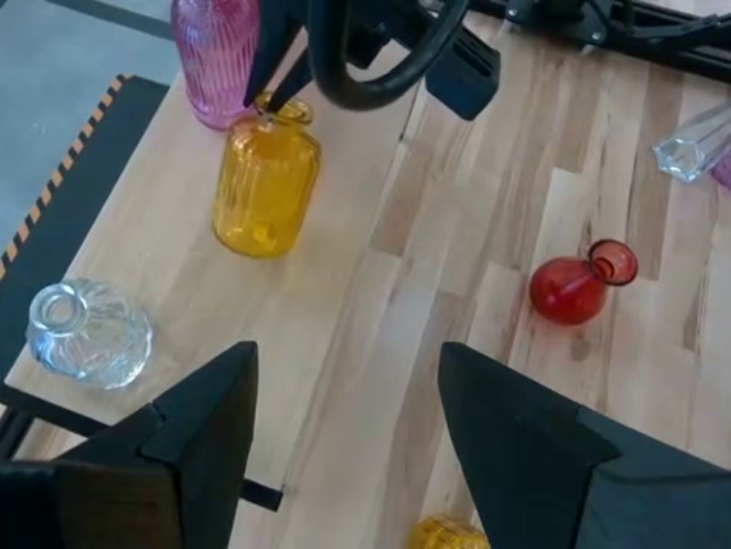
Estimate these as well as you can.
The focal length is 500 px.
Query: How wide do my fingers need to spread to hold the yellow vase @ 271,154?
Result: 2 in
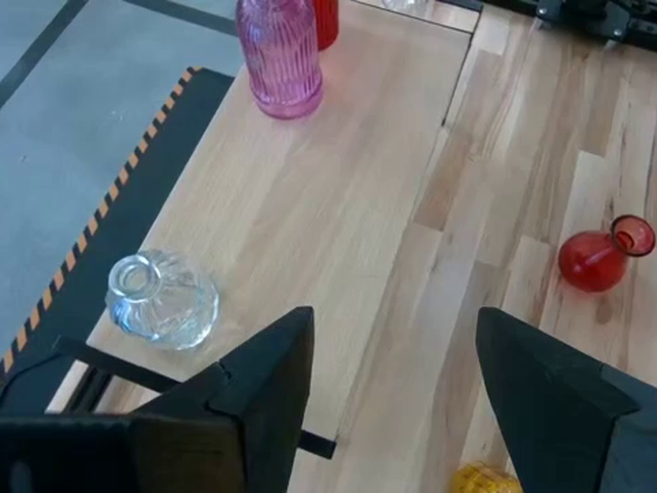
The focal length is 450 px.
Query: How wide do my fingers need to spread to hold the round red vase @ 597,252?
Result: 2 in
